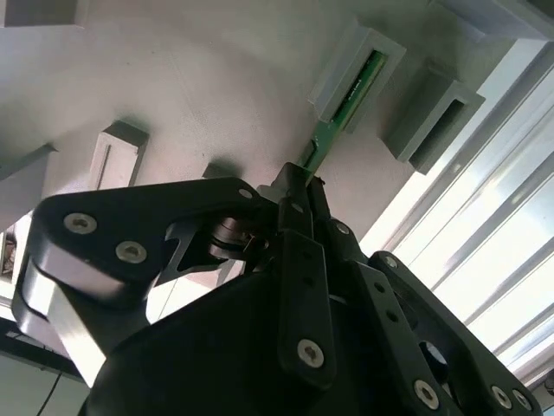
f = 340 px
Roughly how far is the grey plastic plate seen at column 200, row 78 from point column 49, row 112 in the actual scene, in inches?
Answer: approx 2.8 inches
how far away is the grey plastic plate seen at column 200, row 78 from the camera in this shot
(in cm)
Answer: Maybe 14.4 centimetres.
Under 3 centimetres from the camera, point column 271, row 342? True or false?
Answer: False
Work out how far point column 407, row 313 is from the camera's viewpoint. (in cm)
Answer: Looks like 10.9 centimetres.
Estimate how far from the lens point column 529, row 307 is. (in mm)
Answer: 214 millimetres from the camera.
